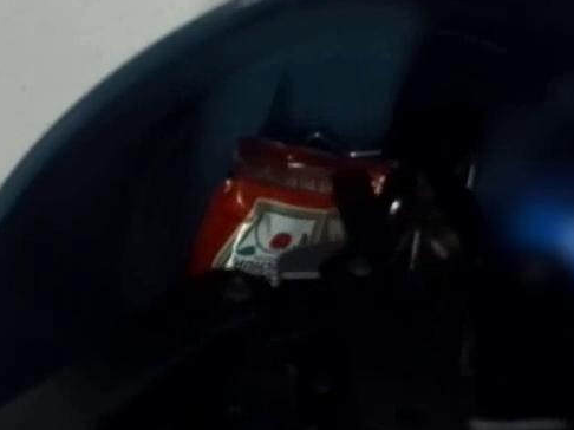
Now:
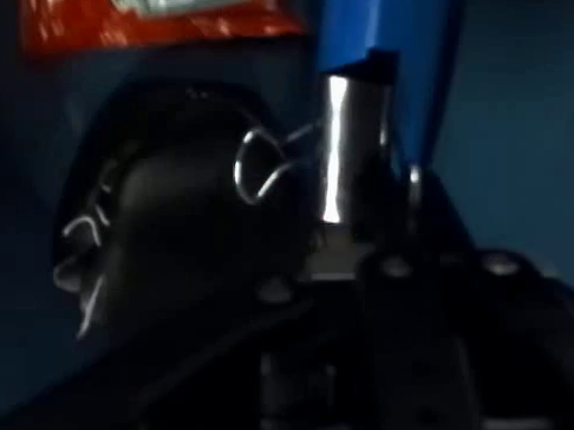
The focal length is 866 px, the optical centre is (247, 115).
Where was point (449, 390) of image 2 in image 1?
on the gripper
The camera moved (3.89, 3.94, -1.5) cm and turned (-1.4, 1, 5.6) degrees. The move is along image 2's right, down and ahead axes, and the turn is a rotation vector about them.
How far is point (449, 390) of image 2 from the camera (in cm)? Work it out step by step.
In image 1: it moves with the camera, so can't triangulate
Depth by eye ≈ 9.4 cm
